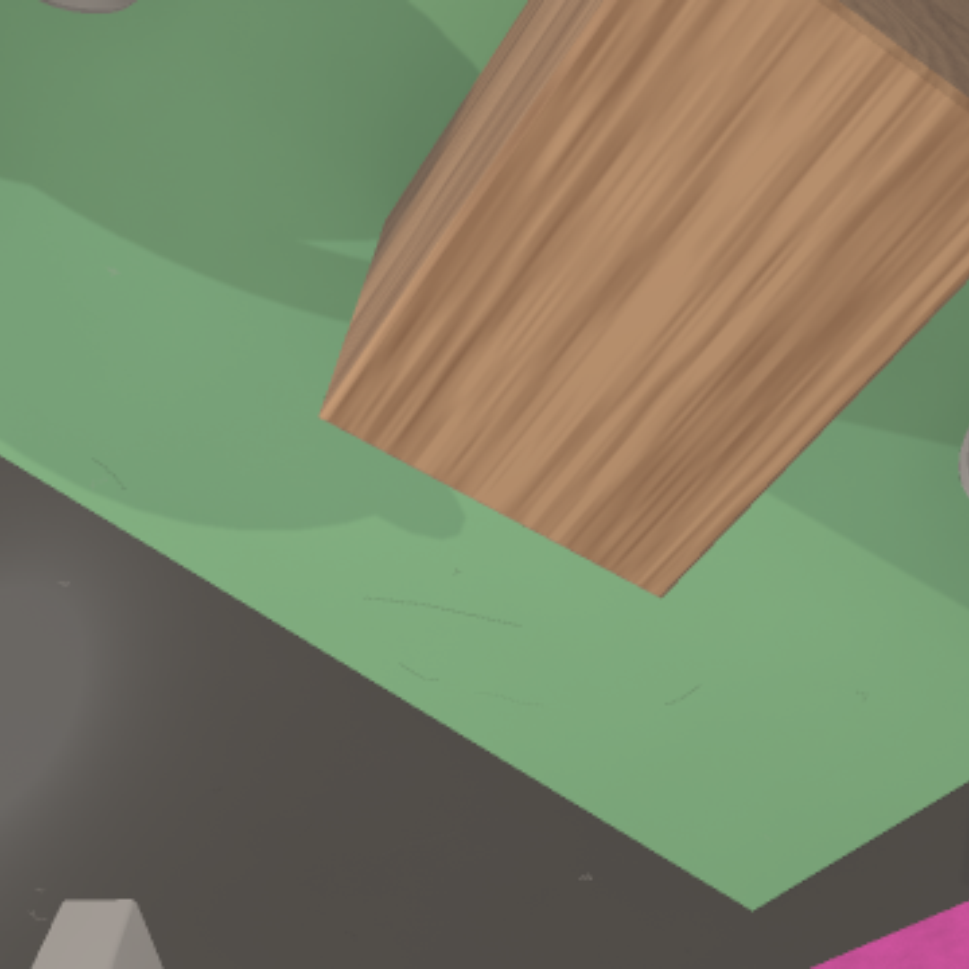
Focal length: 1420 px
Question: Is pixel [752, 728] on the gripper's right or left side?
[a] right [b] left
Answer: a

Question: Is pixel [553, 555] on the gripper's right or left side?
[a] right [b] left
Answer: b

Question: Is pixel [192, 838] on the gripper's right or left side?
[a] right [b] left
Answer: b

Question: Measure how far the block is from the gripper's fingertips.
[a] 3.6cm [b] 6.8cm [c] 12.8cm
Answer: b

